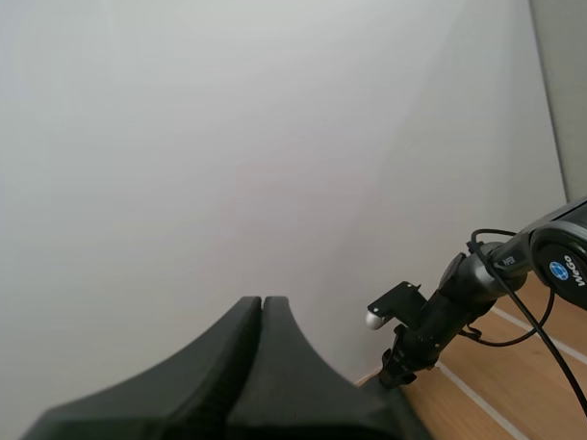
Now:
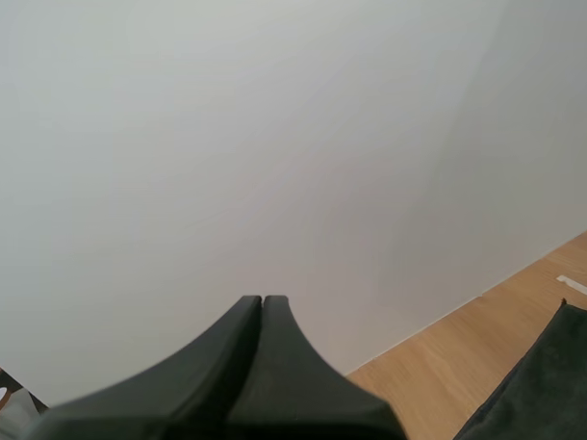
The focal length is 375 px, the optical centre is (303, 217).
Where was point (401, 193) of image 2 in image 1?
[312, 272]
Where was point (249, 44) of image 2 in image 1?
[180, 130]
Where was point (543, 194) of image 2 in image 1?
[436, 279]
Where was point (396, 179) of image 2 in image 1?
[309, 260]
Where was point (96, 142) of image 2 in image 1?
[8, 204]
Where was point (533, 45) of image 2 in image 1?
[435, 157]
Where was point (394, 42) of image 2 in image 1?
[316, 142]
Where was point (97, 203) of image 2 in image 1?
[0, 264]
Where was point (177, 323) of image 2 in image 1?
[76, 385]
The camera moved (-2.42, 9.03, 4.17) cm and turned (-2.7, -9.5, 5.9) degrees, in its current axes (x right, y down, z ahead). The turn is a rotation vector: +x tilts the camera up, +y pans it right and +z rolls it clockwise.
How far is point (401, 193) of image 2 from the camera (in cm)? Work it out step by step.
Match in image 1: (312, 272)
Lens distortion: small
Without the rotation = (312, 272) rotated by (2.7, 9.5, -5.9) degrees = (380, 250)
Shift in y = 250 - 193 = 57 px
Pixels from centre = 250 - 217 = 33 px
Depth = (focal length * move down - pixels from centre * move ahead) / shift = (375 * 9.03 - 33 * 4.17) / 57 = (3386.25 - 137.61) / 57 = 3248.64 / 57 = 57.0 cm
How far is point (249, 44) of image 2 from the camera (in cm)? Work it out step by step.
Match in image 1: (180, 130)
Lens distortion: small
Without the rotation = (180, 130) rotated by (2.7, 9.5, -5.9) degrees = (236, 125)
Shift in y = 125 - 44 = 81 px
Pixels from centre = 125 - 217 = -92 px
Depth = (focal length * move down - pixels from centre * move ahead) / shift = (375 * 9.03 - (-92) * 4.17) / 81 = (3386.25 - (-383.64)) / 81 = 3769.89 / 81 = 46.5 cm
